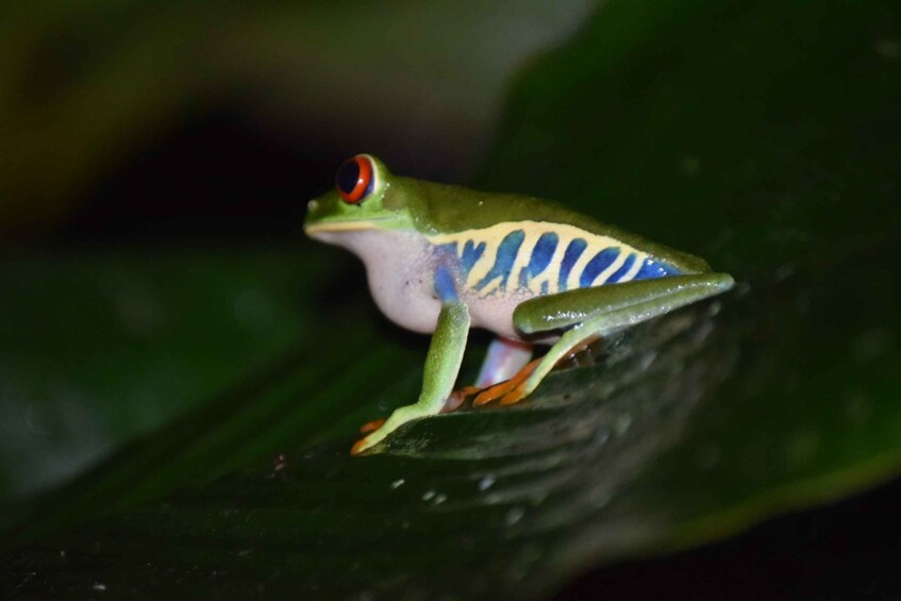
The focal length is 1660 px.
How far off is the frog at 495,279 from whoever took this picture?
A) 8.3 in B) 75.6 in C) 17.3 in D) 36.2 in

A

